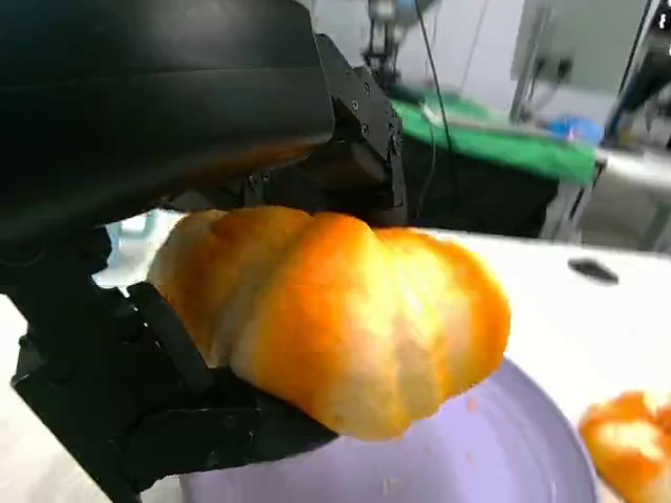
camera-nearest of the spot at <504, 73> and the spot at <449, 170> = spot at <449, 170>
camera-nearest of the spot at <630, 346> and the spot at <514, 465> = spot at <514, 465>
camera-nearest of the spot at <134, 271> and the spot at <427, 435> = spot at <427, 435>
